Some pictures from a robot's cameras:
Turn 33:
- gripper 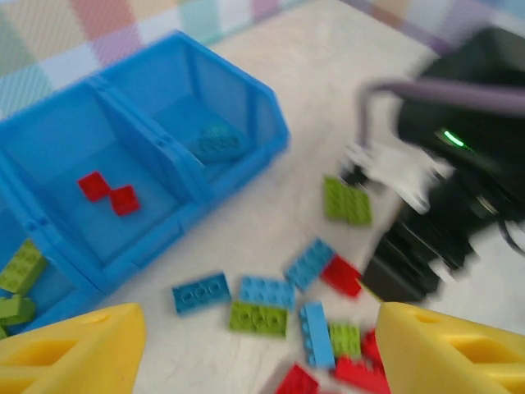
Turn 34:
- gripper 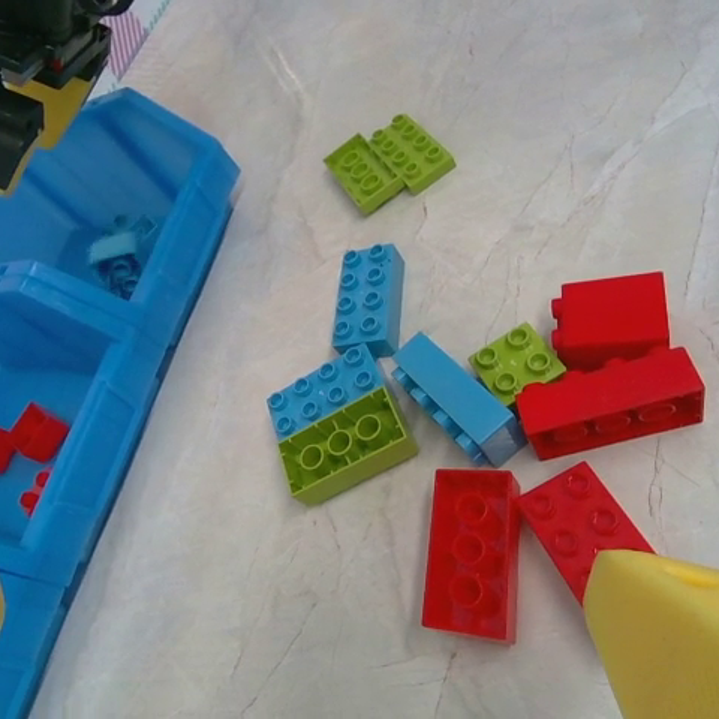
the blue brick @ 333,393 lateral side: right
